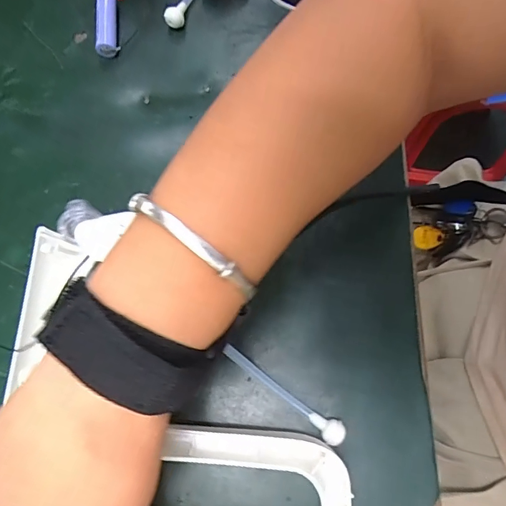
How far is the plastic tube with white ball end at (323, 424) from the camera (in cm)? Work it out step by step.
Opposite edges: (227, 343), (342, 443)
Actual size ≈ 9.0 cm
Size in pixels = √((342 - 227)² + (443 - 343)²) = 152 px
Focal length ≈ 410 px
Depth = focal length × actual size / size in pixels = 410 × 9.0 / 152 = 24.3 cm
